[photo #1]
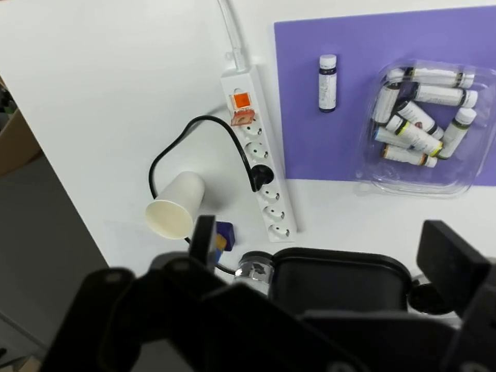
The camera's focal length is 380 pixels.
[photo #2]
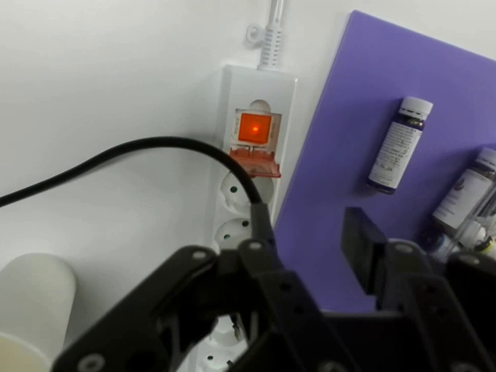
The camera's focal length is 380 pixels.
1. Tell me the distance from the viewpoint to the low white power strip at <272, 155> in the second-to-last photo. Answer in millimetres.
It's roughly 616 millimetres from the lens.
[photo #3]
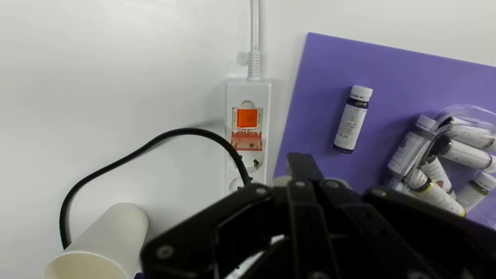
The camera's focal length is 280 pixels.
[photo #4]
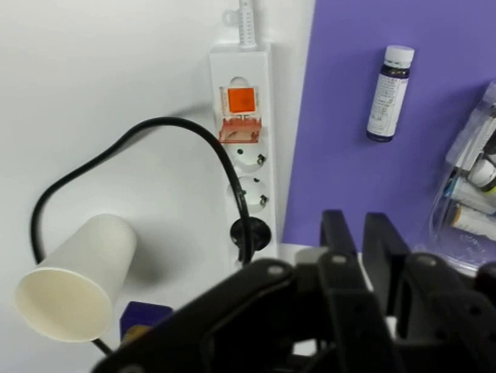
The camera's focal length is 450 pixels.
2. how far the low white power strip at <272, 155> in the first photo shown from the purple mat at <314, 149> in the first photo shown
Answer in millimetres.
About 71 millimetres.
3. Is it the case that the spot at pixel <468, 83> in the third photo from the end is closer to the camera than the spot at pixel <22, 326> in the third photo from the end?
no
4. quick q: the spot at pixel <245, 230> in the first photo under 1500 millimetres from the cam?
yes
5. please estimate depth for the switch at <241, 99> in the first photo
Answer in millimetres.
I'd estimate 562 millimetres.
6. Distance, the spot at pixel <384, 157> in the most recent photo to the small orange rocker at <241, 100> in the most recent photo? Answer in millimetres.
Roughly 149 millimetres in a straight line.
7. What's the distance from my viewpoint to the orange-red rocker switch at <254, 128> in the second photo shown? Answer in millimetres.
Depth: 270 millimetres.
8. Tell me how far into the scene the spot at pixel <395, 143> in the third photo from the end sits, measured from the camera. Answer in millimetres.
307 millimetres, roughly.
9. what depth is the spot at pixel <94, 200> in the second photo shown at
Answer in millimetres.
About 308 millimetres from the camera.
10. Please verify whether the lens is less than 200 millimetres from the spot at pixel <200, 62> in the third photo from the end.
no
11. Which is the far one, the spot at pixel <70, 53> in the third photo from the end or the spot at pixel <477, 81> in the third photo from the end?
Looks like the spot at pixel <477, 81> in the third photo from the end.
